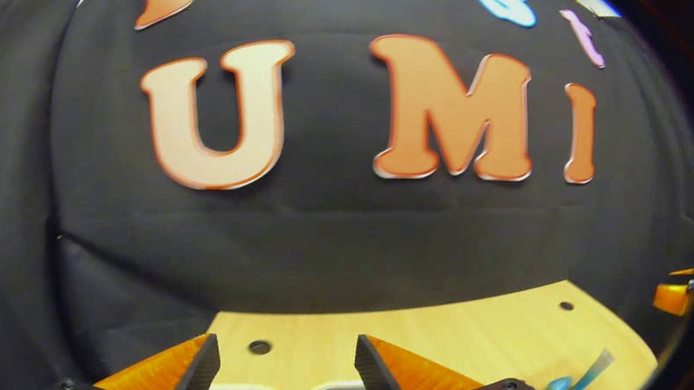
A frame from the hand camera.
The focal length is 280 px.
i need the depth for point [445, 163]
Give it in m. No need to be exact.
0.55 metres.

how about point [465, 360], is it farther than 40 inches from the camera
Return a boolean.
false

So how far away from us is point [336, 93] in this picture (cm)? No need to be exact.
Close to 48 centimetres.

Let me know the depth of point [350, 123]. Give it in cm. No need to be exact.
The depth is 50 centimetres.

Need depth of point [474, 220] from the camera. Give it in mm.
603 millimetres, roughly.

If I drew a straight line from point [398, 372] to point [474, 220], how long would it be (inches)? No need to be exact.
Estimated: 23 inches.

